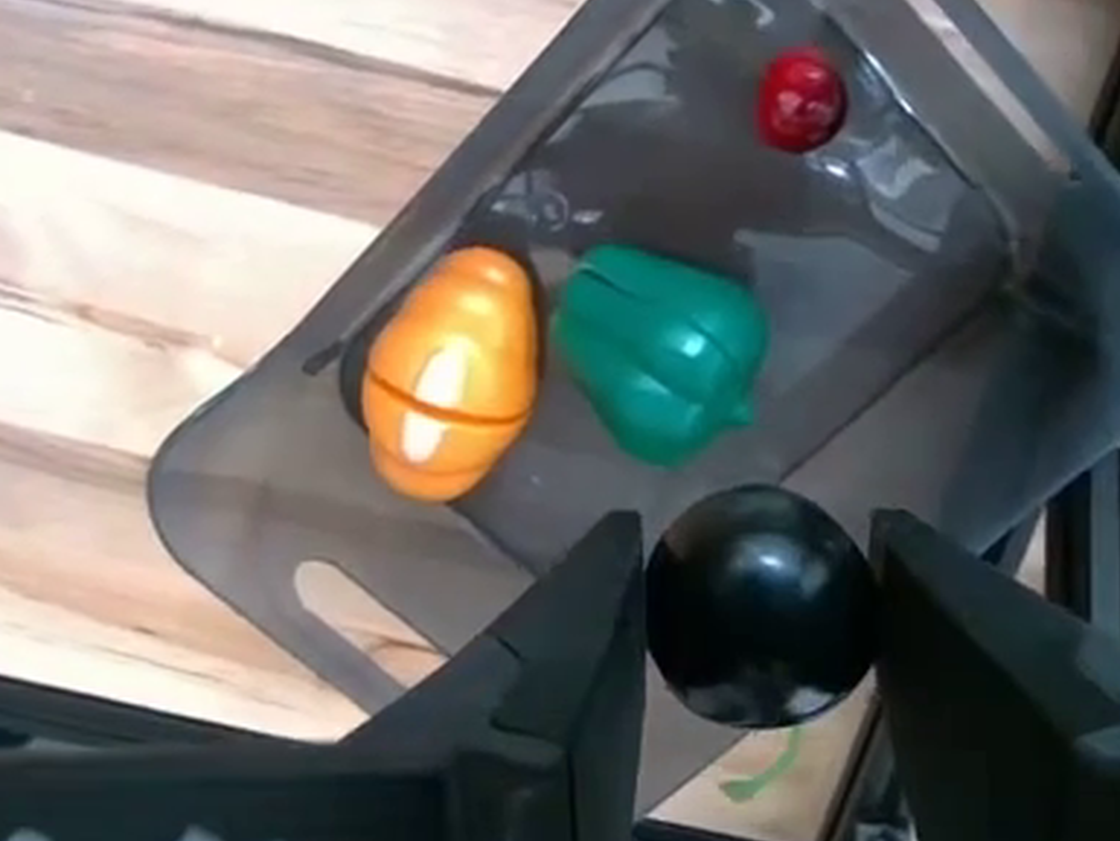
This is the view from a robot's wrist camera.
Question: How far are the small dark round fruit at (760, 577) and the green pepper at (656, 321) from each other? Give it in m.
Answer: 0.141 meters

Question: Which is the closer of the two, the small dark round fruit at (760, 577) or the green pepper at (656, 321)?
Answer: the small dark round fruit

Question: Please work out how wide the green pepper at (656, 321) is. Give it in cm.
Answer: 5.1 centimeters

